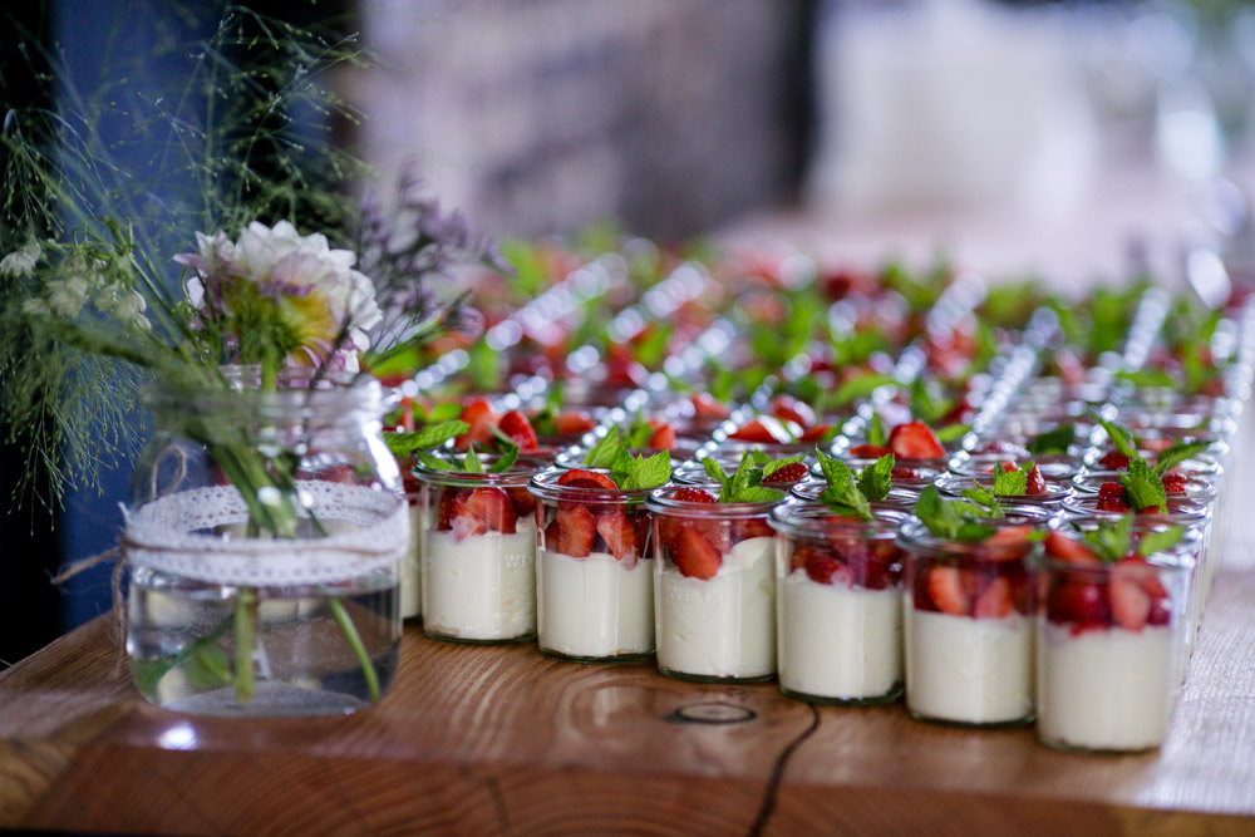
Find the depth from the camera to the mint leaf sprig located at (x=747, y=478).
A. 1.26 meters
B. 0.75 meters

A

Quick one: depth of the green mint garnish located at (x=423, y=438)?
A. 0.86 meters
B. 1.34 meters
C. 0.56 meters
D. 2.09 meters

B

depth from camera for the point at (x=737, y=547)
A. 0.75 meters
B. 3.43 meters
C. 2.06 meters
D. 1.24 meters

D

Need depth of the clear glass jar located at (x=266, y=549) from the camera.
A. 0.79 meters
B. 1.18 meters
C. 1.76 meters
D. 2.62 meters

B

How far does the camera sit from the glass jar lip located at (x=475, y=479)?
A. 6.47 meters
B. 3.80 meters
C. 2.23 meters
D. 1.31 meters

D

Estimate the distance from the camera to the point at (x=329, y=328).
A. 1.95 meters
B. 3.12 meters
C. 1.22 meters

C

